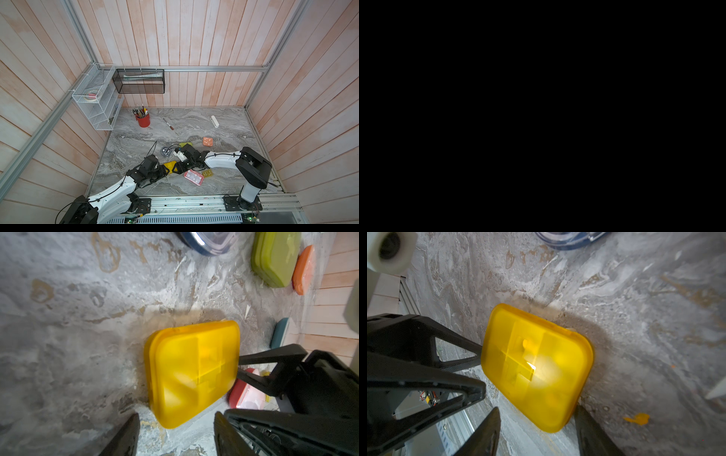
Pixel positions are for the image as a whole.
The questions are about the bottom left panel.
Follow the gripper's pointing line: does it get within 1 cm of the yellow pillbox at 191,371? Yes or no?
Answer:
no
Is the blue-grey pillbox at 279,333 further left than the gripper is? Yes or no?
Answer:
no
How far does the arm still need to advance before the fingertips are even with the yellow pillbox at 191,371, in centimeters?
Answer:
~1.1 cm
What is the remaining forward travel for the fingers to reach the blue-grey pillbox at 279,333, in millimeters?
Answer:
~163 mm
